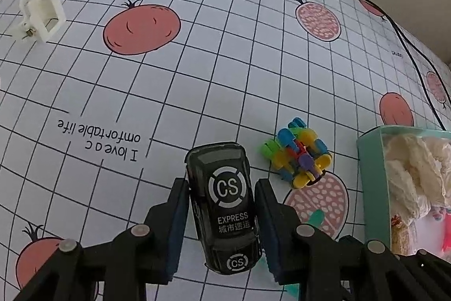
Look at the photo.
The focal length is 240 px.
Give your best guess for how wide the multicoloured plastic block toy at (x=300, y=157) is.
The multicoloured plastic block toy at (x=300, y=157) is approximately 1.4 inches in width.

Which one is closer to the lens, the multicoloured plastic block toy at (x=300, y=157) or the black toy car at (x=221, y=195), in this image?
For the multicoloured plastic block toy at (x=300, y=157) versus the black toy car at (x=221, y=195), closer to the camera is the black toy car.

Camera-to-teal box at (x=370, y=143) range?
The teal box at (x=370, y=143) appears at a camera distance of 7.1 inches.

